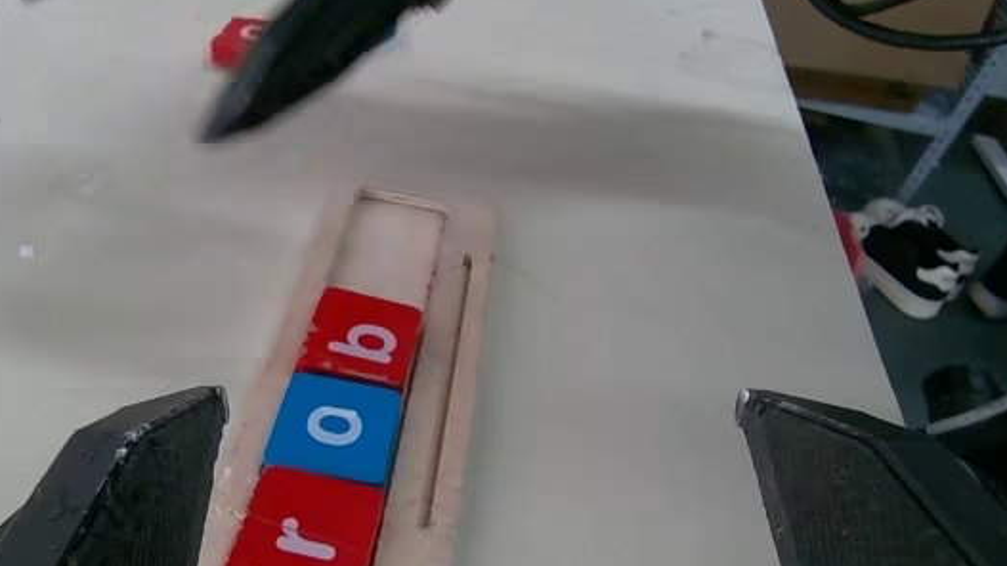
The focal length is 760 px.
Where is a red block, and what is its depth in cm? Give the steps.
Location: (306, 540)
Opposite edges: (241, 525), (372, 554)
Size in the image = √((372 - 241)² + (554 - 525)²) = 134 px
Real size ≈ 3.1 cm
Depth = focal length × real size / size in the image = 760 × 3.1 / 134 = 17.6 cm
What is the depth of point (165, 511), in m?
0.081
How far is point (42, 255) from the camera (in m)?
0.245
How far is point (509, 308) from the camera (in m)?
0.249
